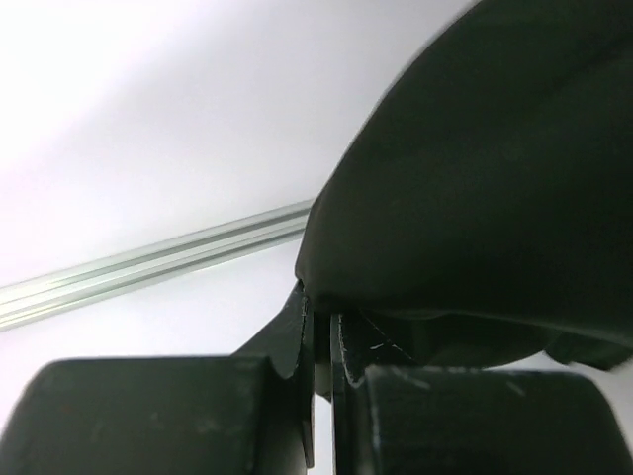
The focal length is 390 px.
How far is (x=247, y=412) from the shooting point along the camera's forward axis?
0.106ft

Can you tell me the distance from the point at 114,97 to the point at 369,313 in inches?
10.75

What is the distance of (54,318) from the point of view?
37.7 cm

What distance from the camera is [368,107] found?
0.400 m

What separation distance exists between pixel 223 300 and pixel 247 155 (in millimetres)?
152

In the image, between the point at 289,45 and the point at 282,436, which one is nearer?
the point at 282,436

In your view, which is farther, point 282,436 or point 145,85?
point 145,85

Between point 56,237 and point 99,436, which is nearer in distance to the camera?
point 99,436

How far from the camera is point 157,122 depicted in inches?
12.57

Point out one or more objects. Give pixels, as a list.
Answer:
- bunched black t-shirt [475,178]

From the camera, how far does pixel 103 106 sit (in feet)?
0.960

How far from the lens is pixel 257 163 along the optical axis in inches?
15.55

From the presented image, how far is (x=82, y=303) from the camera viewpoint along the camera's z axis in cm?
38.4

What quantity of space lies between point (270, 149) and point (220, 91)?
83 mm

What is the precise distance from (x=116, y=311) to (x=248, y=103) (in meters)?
0.247

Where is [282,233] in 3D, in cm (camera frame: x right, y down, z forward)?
(-4.6, -0.6, 45.2)

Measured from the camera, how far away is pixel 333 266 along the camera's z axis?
123mm

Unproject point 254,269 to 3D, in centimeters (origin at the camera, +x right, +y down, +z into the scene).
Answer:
(-7.4, 3.5, 43.1)
